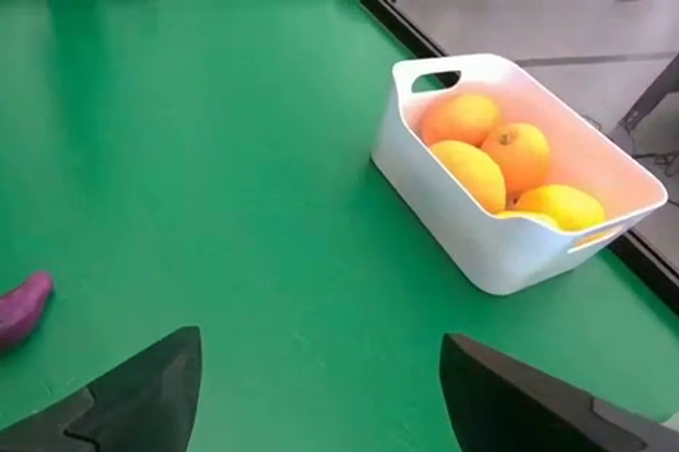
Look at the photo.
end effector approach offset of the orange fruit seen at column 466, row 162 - 270 millimeters
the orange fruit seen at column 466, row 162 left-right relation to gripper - right
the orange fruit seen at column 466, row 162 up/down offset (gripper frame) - up by 3 millimeters
